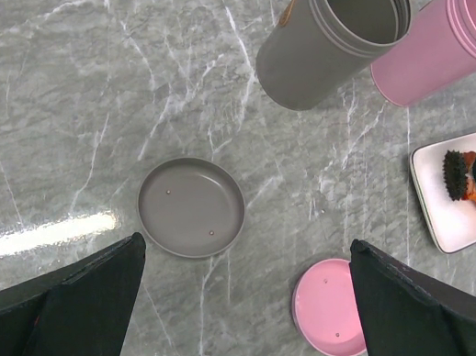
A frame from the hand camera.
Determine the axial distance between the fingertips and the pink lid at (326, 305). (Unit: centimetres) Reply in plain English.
Projected onto the approach axis, the distance from the fingertips to the pink lid at (326, 305) comes to 10.0cm.
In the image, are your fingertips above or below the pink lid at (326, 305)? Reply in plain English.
In the image, the fingertips are above the pink lid at (326, 305).
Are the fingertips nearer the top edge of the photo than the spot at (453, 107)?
No.
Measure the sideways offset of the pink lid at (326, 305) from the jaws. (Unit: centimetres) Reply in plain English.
Taken left-right from the claw, the pink lid at (326, 305) is located 8.4cm right.
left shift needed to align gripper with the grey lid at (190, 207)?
yes
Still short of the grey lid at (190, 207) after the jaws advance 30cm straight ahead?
no
